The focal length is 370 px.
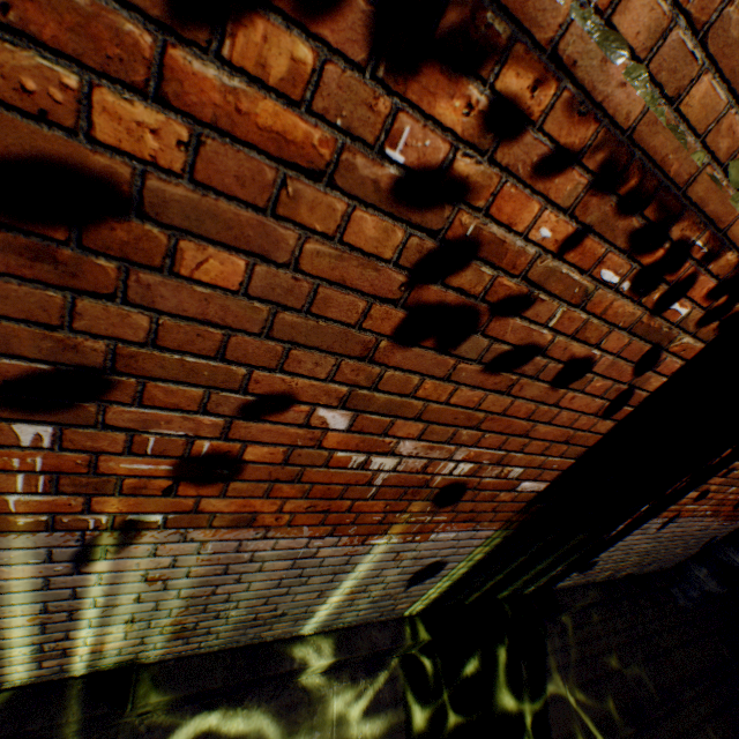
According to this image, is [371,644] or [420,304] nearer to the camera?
[420,304]

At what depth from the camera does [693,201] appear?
3.54 feet

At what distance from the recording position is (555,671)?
361 cm

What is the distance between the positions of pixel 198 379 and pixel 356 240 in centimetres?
54

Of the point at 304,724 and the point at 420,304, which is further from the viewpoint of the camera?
the point at 304,724

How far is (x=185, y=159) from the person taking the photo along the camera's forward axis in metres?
0.67

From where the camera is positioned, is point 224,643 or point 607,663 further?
point 607,663

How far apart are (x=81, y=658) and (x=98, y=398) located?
1.75m

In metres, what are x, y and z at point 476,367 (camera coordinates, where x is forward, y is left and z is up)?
(1.27, -0.37, 0.01)

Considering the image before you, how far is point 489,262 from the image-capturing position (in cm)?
101

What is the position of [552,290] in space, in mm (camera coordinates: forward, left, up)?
(1143, -566, 245)

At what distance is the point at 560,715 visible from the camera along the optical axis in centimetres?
340

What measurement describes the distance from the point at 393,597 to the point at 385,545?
0.88m

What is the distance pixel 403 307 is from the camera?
3.34ft

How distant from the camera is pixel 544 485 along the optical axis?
2.10 metres

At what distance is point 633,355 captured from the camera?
4.94 feet

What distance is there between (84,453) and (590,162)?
4.99ft

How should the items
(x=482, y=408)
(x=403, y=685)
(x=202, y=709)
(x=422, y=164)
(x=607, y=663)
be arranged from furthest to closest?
(x=607, y=663) → (x=403, y=685) → (x=202, y=709) → (x=482, y=408) → (x=422, y=164)

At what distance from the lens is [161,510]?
1268 millimetres

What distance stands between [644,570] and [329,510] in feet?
18.0

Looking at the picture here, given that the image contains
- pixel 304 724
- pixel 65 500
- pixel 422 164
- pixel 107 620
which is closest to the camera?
pixel 422 164

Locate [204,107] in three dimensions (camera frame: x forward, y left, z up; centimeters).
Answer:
(63, 28, 45)

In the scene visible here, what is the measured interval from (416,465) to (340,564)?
0.83 meters
